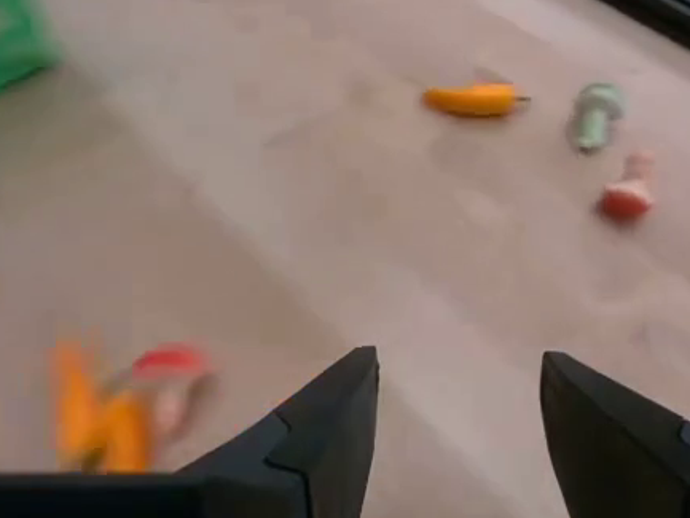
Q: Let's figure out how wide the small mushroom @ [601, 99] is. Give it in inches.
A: The true width of the small mushroom @ [601, 99] is 0.9 inches.
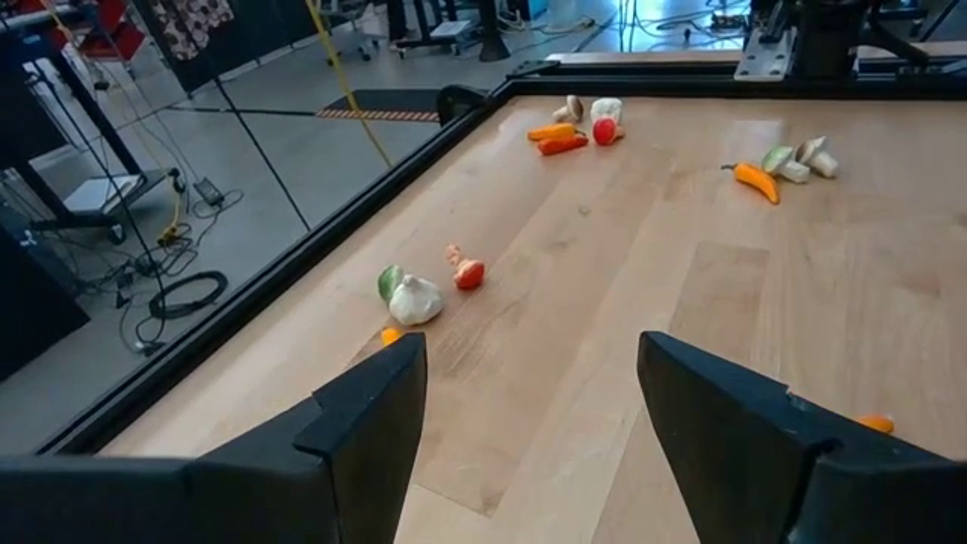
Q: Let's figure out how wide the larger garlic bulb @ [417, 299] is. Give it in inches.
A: The true width of the larger garlic bulb @ [417, 299] is 1.3 inches.
